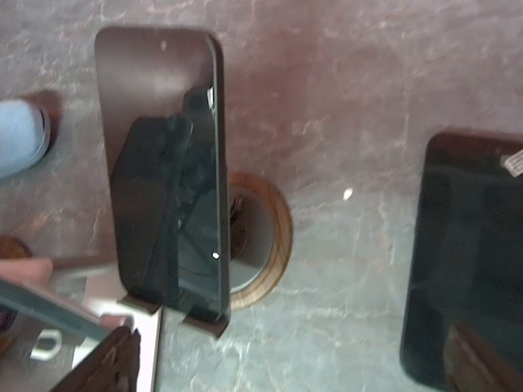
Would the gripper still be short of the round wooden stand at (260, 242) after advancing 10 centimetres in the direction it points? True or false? True.
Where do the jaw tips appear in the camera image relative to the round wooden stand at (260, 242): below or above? Below.
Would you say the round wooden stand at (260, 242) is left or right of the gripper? Left.
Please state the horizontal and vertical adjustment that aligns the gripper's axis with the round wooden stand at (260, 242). Left 0.014 metres, then down 0.084 metres.
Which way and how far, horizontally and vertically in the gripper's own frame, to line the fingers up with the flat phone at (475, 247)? Right 0.120 metres, then down 0.066 metres.
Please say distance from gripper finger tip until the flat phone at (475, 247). About 0.175 metres.
